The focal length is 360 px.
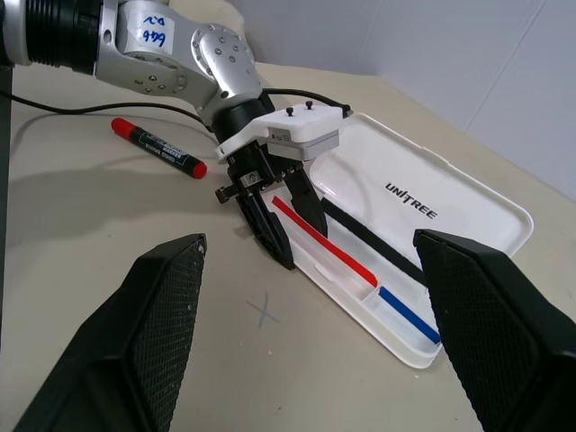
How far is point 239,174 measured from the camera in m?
0.28

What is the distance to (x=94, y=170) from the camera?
0.34 meters

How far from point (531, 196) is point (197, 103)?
54.2cm

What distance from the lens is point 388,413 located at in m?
0.23

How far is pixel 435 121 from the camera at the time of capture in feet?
2.38

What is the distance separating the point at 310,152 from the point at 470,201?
183 mm

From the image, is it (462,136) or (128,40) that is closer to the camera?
(128,40)

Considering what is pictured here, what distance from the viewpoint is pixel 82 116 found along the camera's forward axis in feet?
1.31

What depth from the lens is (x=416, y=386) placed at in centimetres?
25.4

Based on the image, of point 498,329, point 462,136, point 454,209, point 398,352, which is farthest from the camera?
point 462,136

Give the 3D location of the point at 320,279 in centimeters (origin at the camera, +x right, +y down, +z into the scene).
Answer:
(3.1, 5.4, 29.6)

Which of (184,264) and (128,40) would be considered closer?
(184,264)

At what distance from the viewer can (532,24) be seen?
0.60m

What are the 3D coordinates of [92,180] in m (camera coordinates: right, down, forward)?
(-0.177, -0.032, 0.327)

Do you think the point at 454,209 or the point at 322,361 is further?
the point at 454,209

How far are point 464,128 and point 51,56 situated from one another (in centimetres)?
72.3

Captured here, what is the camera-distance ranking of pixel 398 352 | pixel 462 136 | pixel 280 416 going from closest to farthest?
pixel 280 416, pixel 398 352, pixel 462 136

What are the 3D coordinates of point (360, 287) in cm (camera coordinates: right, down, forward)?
(6.7, 6.3, 30.7)

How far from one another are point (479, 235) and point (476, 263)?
11.29 inches

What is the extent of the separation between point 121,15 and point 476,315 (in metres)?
0.26

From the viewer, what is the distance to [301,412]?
0.22 metres

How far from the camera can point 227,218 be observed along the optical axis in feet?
1.12

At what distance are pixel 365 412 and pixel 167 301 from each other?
8.27 inches
